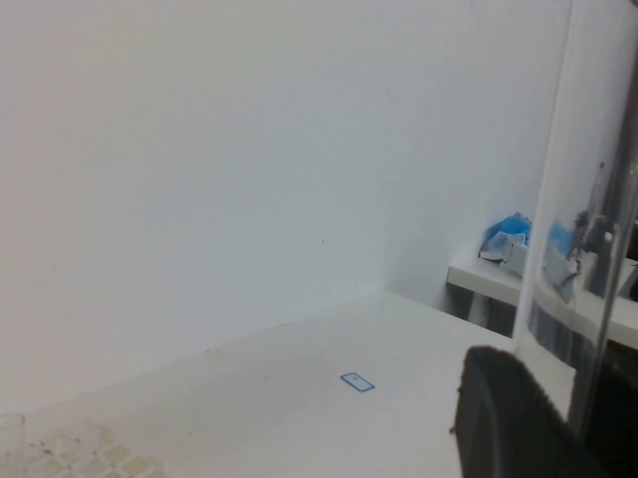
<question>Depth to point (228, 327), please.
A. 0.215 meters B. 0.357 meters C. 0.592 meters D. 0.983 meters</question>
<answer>C</answer>
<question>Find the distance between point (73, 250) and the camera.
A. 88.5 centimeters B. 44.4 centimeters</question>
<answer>B</answer>
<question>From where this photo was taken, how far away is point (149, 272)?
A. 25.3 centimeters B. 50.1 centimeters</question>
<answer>B</answer>
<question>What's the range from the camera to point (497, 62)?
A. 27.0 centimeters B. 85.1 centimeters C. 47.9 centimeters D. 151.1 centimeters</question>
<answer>B</answer>
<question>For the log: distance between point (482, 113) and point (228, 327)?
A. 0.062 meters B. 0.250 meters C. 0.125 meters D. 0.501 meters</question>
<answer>D</answer>
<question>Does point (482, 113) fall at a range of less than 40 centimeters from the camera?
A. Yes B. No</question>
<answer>B</answer>
